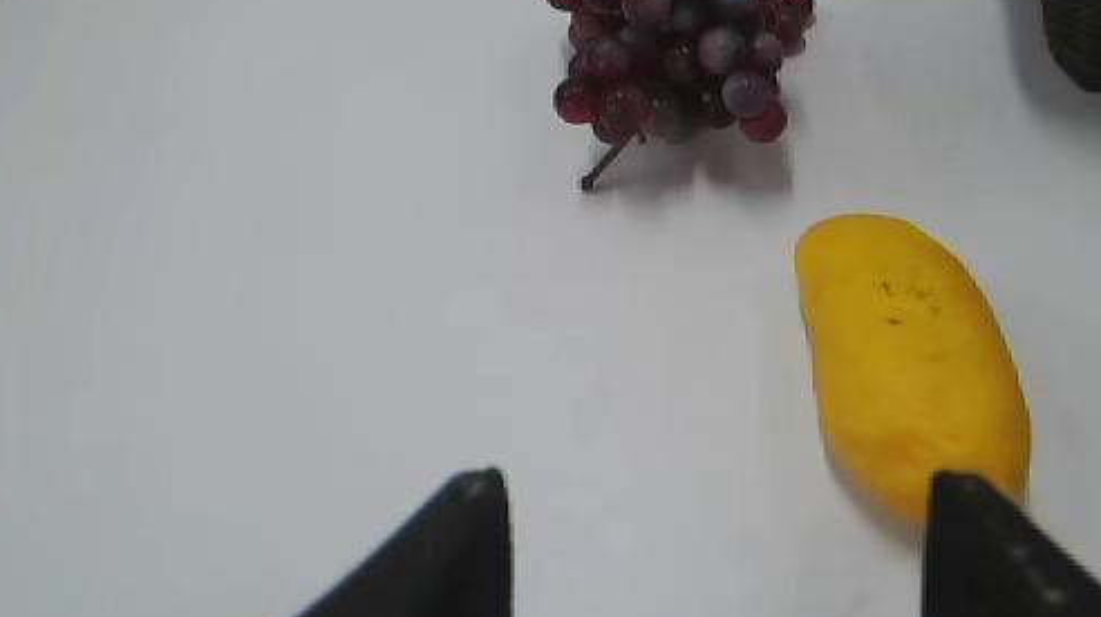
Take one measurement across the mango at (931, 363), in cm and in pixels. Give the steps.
Actual size ≈ 6.1 cm
Opposite edges: (814, 397), (1008, 342)
Size in pixels = √((1008 − 814)² + (397 − 342)²) = 202 px
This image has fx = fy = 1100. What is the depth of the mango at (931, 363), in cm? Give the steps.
Distance = focal length × actual size / size in pixels = 1100 × 6.1 / 202 = 33.2 cm
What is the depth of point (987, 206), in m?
0.42
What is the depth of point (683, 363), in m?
0.38
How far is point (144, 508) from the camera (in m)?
0.35
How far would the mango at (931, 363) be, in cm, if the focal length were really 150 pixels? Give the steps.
Distance = focal length × actual size / size in pixels = 150 × 6.1 / 202 = 4.5 cm
